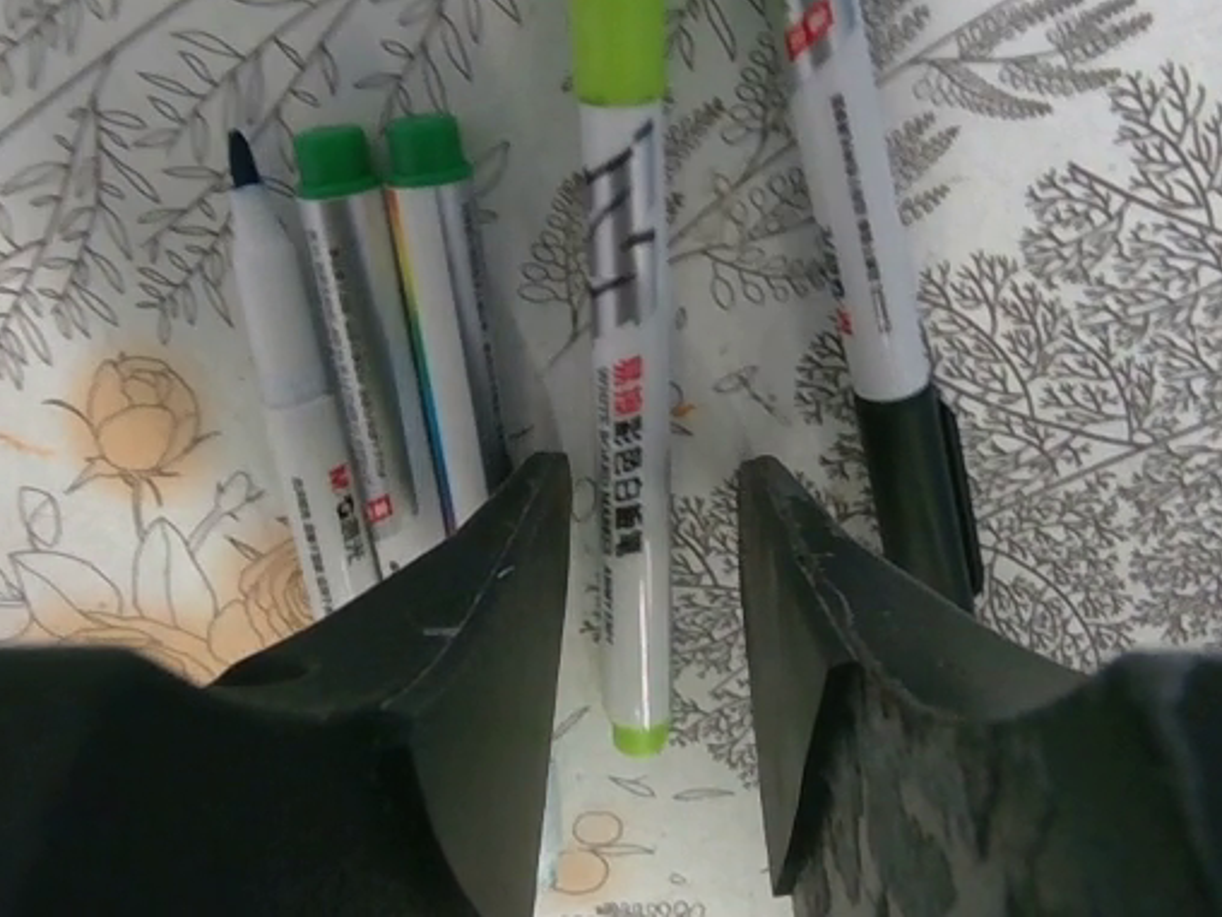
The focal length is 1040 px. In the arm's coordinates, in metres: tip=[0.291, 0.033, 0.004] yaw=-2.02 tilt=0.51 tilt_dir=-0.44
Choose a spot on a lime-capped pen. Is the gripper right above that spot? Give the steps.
Lime-capped pen: pixel (617, 196)
Spot straight below the gripper: (653, 479)
Offset right in the picture ~ -0.004 m
Offset up in the picture ~ 0.043 m
Picture right, in the arm's axes = (cos(yaw), sin(yaw)) = (cos(-2.02), sin(-2.02)) = (-0.434, -0.901)
Picture up, in the arm's axes = (-sin(yaw), cos(yaw)) = (0.901, -0.434)
Move = offset right * picture right + offset up * picture up = -0.004 * (-0.434, -0.901) + 0.043 * (0.901, -0.434) = (0.040, -0.015) m
Goal = tip + move = (0.291, 0.033) + (0.040, -0.015) = (0.331, 0.018) m
Length of the move = sqrt(0.040**2 + (-0.015)**2) = 0.043 m
Lined up (within 0.02 m)? 0.043 >= 0.02, so no
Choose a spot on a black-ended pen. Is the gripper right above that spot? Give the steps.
Black-ended pen: pixel (857, 196)
Spot straight below the gripper: (653, 479)
Offset right in the picture ~ 0.025 m
Offset up in the picture ~ 0.042 m
Picture right, in the arm's axes = (cos(yaw), sin(yaw)) = (cos(-2.02), sin(-2.02)) = (-0.434, -0.901)
Picture up, in the arm's axes = (-sin(yaw), cos(yaw)) = (0.901, -0.434)
Move = offset right * picture right + offset up * picture up = 0.025 * (-0.434, -0.901) + 0.042 * (0.901, -0.434) = (0.027, -0.041) m
Goal = tip + move = (0.291, 0.033) + (0.027, -0.041) = (0.318, -0.008) m
Length of the move = sqrt(0.027**2 + (-0.041)**2) = 0.049 m
Lined up (within 0.02 m)? 0.049 >= 0.02, so no
